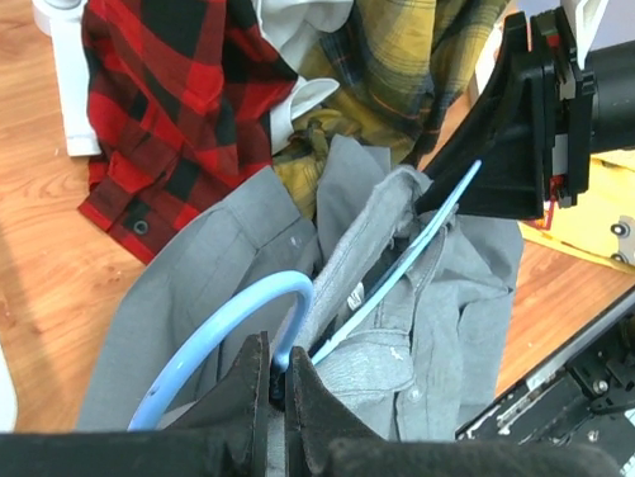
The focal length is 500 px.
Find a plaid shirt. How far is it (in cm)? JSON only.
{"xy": [186, 78], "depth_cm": 31.4}
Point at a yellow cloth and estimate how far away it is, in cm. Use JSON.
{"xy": [597, 230], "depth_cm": 57.5}
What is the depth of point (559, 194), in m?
0.295
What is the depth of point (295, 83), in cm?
43.0
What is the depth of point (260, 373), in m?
0.112
